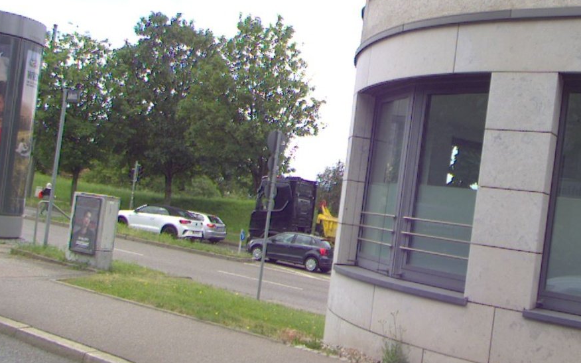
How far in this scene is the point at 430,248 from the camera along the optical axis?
6.32 meters

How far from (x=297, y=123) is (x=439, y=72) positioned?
2958 centimetres

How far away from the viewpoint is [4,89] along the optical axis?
50.5 feet

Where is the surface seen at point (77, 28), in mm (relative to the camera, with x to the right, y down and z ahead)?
(-12073, -8465, 40425)

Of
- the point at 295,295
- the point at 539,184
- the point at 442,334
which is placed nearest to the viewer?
the point at 539,184

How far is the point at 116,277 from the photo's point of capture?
1049 centimetres

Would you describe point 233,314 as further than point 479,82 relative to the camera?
Yes

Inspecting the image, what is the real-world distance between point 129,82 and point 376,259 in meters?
37.4

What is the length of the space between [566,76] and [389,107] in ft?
8.65

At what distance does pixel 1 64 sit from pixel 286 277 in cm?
1163

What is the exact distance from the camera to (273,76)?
32755 millimetres

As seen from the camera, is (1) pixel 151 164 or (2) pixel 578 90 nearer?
(2) pixel 578 90

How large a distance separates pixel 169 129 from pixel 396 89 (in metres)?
35.9

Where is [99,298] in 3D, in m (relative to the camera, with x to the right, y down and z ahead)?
(-2.38, 1.43, 8.60)

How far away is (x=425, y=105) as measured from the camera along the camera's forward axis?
260 inches

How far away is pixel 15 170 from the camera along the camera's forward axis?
1562 cm

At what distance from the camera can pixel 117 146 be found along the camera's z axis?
44119 millimetres

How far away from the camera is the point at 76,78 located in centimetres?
3846

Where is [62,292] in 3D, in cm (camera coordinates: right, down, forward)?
(-284, 137, 865)

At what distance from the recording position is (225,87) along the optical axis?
3323cm

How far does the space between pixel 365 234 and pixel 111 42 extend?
36361mm

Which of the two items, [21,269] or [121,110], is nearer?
[21,269]

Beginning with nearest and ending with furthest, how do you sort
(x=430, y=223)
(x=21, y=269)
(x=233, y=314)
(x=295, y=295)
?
(x=430, y=223) < (x=233, y=314) < (x=21, y=269) < (x=295, y=295)
